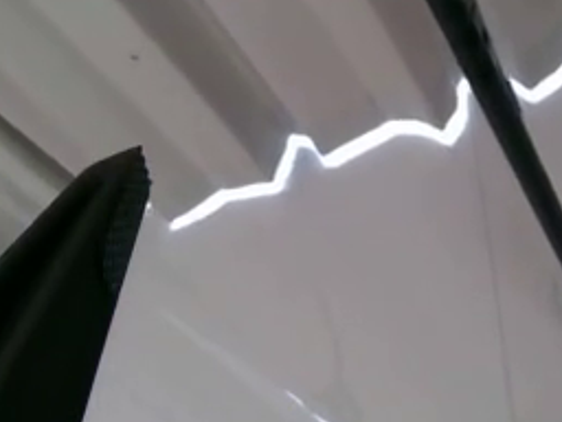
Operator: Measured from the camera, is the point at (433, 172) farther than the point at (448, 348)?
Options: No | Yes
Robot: Yes
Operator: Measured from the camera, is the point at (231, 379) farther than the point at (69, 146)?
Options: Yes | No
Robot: No
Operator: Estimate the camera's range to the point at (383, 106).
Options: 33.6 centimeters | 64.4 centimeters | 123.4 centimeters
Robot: 123.4 centimeters
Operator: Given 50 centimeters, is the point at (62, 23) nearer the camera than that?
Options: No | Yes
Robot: No
